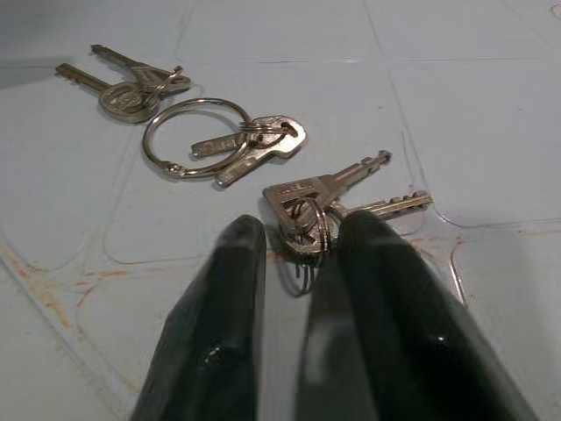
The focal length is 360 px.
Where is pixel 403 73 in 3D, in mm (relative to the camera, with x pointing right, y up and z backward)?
(57, 62, -167)

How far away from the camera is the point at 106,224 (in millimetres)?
113

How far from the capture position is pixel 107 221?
0.374ft

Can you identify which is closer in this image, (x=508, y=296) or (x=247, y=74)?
(x=508, y=296)

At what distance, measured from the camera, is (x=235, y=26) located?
18.2 cm

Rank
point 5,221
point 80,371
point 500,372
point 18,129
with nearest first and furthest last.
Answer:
point 500,372, point 80,371, point 5,221, point 18,129

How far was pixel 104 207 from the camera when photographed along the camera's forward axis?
0.117 m

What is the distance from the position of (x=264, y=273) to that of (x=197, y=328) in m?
0.038

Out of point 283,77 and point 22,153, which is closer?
point 22,153

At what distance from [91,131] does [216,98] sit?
51mm

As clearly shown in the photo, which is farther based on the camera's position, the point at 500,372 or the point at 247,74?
the point at 247,74

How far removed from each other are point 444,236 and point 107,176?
4.57 inches

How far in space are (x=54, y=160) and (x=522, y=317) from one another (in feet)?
0.524

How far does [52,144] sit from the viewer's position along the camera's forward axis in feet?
0.440

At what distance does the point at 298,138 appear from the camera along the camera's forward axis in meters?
0.135

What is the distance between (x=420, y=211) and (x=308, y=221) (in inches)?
1.53

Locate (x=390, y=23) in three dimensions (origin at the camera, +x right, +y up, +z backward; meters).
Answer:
(0.060, 0.100, -0.195)

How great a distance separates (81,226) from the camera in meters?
0.112

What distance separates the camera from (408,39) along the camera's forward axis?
18.6 cm

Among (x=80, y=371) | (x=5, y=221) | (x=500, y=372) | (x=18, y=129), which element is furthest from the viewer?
(x=18, y=129)

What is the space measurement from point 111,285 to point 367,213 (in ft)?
0.249

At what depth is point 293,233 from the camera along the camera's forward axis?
0.110 meters

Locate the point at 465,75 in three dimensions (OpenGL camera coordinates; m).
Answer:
(0.087, 0.061, -0.168)
